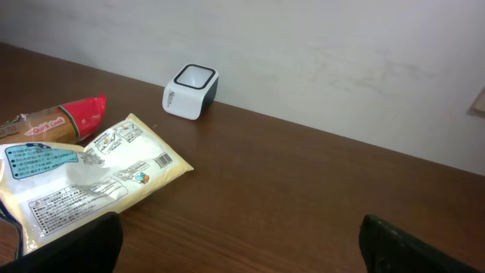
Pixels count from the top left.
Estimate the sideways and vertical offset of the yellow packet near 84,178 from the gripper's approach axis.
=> left by 0.170m and down by 0.082m
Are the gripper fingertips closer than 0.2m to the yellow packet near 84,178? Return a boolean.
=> false
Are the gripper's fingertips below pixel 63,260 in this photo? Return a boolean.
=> false
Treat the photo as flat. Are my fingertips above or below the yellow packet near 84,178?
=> below
